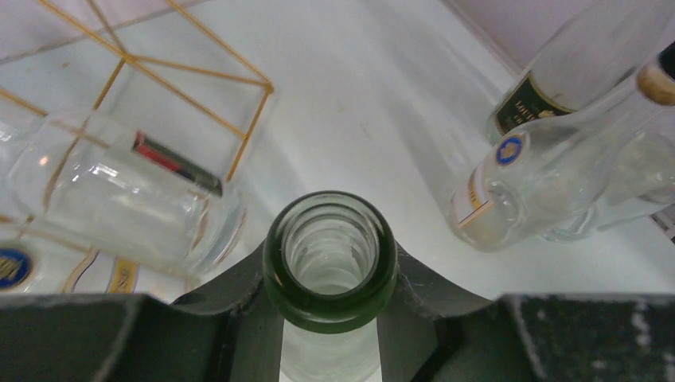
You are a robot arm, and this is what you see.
Depth of point (124, 157) from the viewer? Roughly is fine.

Approx. 247 mm.

Is point (446, 224) farther from the camera than point (606, 108)?

Yes.

i need the depth for point (292, 102)
Roughly is fine.

Approx. 455 mm.

Compute the norm of the vector from point (606, 108) to point (446, 224). Roughly is fine.

Approx. 211 mm.

Estimate how far from the lens point (178, 64) is. Roughly is fine.

Approx. 462 mm.

For this image, determine the depth of point (109, 192). Roughly is fine.

Approx. 244 mm.

